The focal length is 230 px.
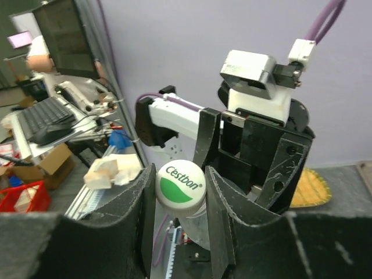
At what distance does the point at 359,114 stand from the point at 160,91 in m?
0.695

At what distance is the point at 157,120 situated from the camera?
0.466 meters

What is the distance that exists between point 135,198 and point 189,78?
0.706 meters

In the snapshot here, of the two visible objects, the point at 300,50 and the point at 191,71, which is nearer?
the point at 300,50

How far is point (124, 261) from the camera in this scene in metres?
0.065

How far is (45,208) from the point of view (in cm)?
211.1

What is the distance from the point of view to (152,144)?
1.685 feet

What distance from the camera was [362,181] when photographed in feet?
2.377

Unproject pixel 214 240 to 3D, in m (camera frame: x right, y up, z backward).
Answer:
(0.014, -0.048, -0.107)

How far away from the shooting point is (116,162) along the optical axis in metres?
0.997

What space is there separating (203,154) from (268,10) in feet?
1.918

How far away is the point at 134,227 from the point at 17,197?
2.555 metres

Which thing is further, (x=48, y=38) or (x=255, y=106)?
(x=48, y=38)

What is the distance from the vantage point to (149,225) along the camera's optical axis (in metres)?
0.108

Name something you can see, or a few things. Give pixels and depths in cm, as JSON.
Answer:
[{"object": "keyboard", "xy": [47, 116], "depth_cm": 71.9}, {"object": "cap", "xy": [181, 184], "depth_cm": 13.3}]

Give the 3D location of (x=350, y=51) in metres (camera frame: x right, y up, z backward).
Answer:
(0.486, 0.259, -0.659)

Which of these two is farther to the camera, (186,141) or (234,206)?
(186,141)

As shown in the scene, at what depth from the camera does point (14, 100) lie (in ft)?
10.377
